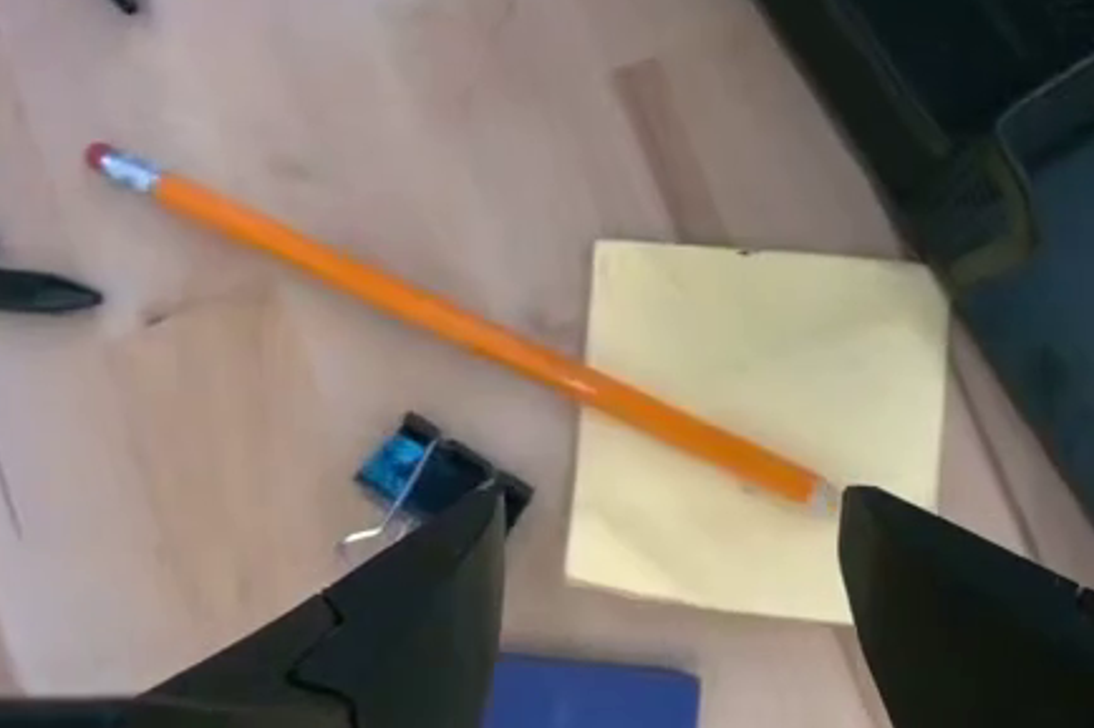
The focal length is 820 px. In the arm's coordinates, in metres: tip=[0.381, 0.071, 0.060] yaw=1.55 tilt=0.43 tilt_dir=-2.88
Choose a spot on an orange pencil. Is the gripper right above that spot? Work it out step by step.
Orange pencil: pixel (780, 474)
Where the gripper would land: (700, 493)
Offset right in the image ≈ 0.016 m
Offset up in the image ≈ 0.004 m
Image right, in the arm's axes = (cos(yaw), sin(yaw)) = (cos(1.55), sin(1.55)) = (0.021, 1.000)
Image up, in the arm's axes = (-sin(yaw), cos(yaw)) = (-1.000, 0.021)
Move = offset right × image right + offset up × image up = 0.016 × (0.021, 1.000) + 0.004 × (-1.000, 0.021) = (-0.004, 0.016) m
New position = tip + move = (0.381, 0.071) + (-0.004, 0.016) = (0.377, 0.087) m
Length of the move = √((-0.004)² + 0.016²) = 0.016 m
Lined up (within 0.02 m)? 0.016 < 0.02, so yes
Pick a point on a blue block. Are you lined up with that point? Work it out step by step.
Blue block: pixel (573, 711)
Where the gripper would land: (700, 493)
Offset right in the image ≈ -0.026 m
Offset up in the image ≈ -0.046 m
Image right, in the arm's axes = (cos(yaw), sin(yaw)) = (cos(1.55), sin(1.55)) = (0.021, 1.000)
Image up, in the arm's axes = (-sin(yaw), cos(yaw)) = (-1.000, 0.021)
Move = offset right × image right + offset up × image up = -0.026 × (0.021, 1.000) + (-0.046) × (-1.000, 0.021) = (0.045, -0.027) m
New position = tip + move = (0.381, 0.071) + (0.045, -0.027) = (0.426, 0.044) m
Length of the move = √(0.045² + (-0.027)²) = 0.052 m
Lined up (within 0.02 m)? 0.052 ≥ 0.02, so no
